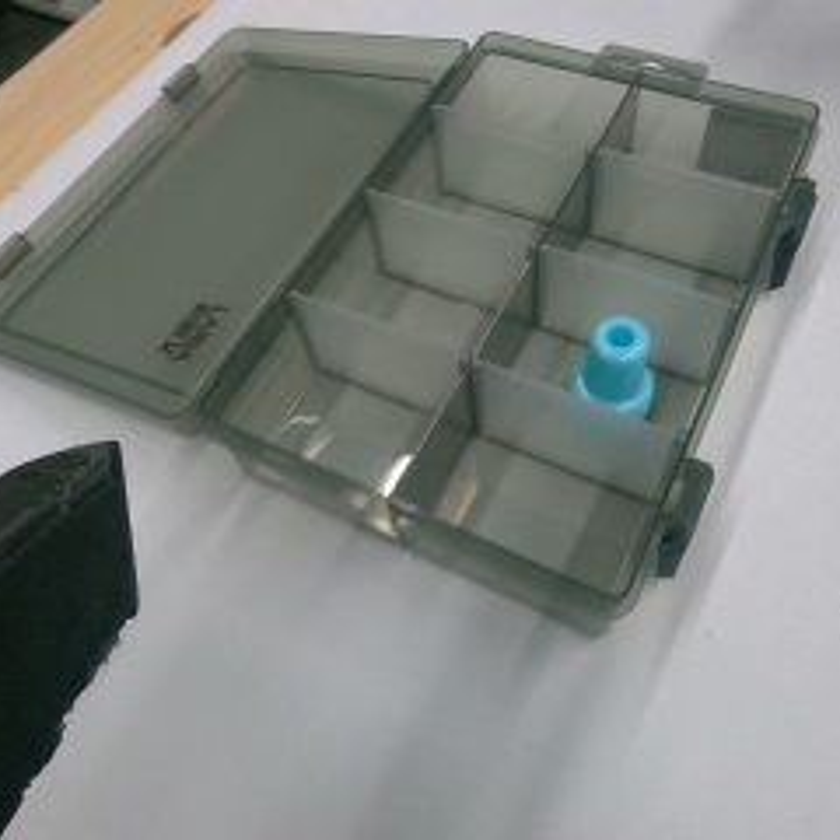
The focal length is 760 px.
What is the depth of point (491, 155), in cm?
28.5
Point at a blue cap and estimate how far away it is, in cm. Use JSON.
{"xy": [614, 365], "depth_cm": 22.2}
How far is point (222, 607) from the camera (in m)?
0.233
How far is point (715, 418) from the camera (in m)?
0.252
